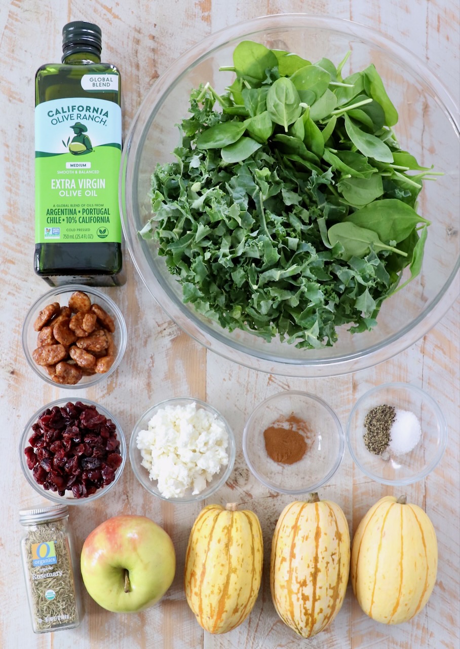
Q1. Do you know how wide the small glass bowl seen at (69, 494) is? (Unit: centimeters)
A1. 9.9 centimeters

Q2. For my lab report, what is the width of the apple seen at (127, 563)? (Unit: centimeters)
A2. Best guess: 8.6 centimeters.

Q3. How big is the striped yellow squash seen at (310, 564) along its longest side? (Unit: centimeters)
A3. 13.0 centimeters end to end.

Q4. width of the striped yellow squash seen at (310, 564)? (Unit: centimeters)
A4. Probably around 7.1 centimeters.

Q5. What's the physical length of the olive oil bottle seen at (78, 165)? (Unit: centimeters)
A5. 23.3 centimeters end to end.

Q6. Tell me how wide the olive oil bottle seen at (78, 165) is. (Unit: centimeters)
A6. It measures about 7.5 centimeters.

Q7. I'd like to know the width of the spice jar seen at (50, 568). (Unit: centimeters)
A7. Roughly 4.7 centimeters.

